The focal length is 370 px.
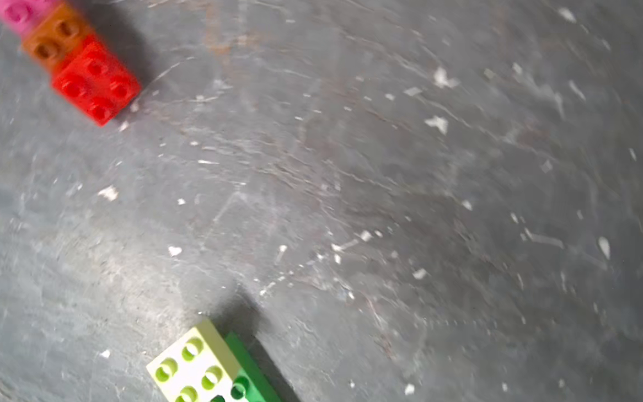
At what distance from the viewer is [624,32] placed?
22.0 cm

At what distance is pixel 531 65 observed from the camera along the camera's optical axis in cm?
21.9

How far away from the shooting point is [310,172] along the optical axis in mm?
217

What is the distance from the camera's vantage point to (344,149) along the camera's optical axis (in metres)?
0.22

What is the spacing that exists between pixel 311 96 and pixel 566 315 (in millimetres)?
185

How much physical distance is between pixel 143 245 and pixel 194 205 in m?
0.04

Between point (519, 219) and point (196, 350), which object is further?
point (519, 219)

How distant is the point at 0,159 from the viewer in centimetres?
21.9

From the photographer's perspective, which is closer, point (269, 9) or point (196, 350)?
point (196, 350)

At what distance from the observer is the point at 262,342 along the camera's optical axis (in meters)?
0.21

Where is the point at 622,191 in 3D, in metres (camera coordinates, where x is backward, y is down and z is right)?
(-0.217, -0.004, 0.167)

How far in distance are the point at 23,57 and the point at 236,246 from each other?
17.1 centimetres

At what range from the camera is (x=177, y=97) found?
21.9 centimetres

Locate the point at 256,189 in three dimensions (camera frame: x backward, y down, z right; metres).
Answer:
(-0.217, -0.006, -0.039)

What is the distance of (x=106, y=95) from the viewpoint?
19.8 cm

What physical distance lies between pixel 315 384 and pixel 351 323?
0.04 m

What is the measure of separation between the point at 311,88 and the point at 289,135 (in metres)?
0.03

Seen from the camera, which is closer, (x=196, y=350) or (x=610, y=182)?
(x=196, y=350)

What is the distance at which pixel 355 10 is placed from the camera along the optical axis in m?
0.22

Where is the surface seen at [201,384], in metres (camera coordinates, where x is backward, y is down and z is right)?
(-0.171, 0.082, -0.058)

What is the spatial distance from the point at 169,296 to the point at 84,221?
67 millimetres
